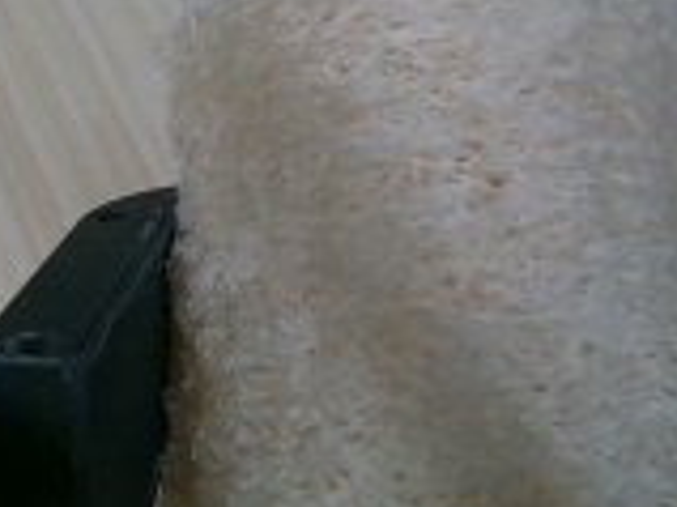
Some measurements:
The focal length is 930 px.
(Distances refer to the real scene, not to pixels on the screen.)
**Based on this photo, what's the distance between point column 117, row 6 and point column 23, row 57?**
1.9cm.

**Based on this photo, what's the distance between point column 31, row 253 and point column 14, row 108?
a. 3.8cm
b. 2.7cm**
b. 2.7cm

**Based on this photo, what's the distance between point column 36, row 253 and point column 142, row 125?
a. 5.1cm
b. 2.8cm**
b. 2.8cm

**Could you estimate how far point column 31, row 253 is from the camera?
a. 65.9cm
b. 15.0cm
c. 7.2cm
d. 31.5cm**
b. 15.0cm

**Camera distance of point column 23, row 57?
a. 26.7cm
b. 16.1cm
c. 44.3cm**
b. 16.1cm

